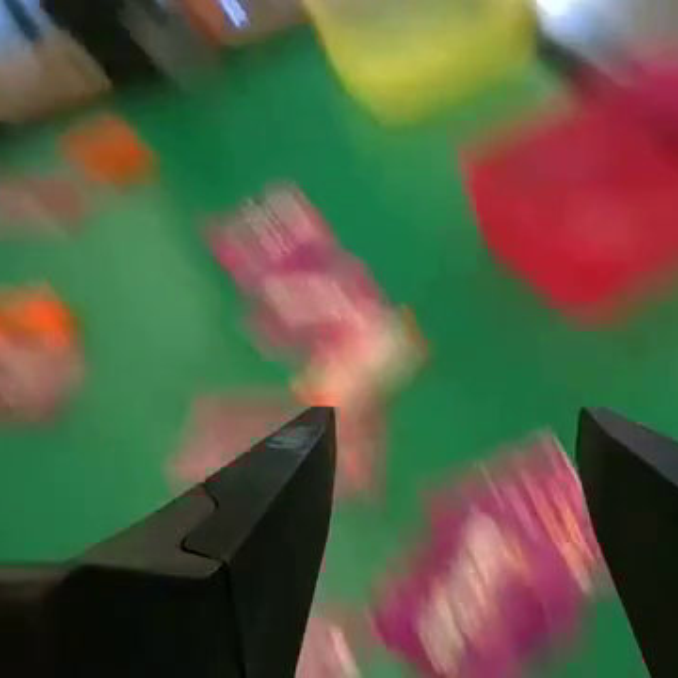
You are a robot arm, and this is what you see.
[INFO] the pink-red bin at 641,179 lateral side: right
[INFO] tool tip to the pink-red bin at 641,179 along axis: 27.0 centimeters
